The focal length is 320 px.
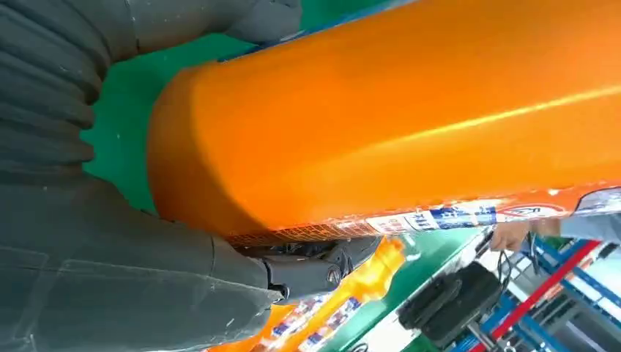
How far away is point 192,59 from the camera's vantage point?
195mm

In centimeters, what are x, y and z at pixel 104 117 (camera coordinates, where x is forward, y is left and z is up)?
(18.8, 12.4, 3.6)

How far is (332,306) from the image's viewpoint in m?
0.416

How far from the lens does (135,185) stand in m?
0.225

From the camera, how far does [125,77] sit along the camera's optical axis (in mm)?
182

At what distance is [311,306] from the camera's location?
361 millimetres

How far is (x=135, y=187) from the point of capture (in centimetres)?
22.6

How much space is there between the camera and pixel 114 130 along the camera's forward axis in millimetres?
195

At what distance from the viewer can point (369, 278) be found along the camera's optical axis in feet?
1.371

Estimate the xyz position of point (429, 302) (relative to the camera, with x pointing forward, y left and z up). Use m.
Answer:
(0.801, -0.301, -0.315)

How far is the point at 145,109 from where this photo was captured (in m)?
0.199

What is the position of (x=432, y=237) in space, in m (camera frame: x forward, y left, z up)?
(0.616, -0.237, -0.115)
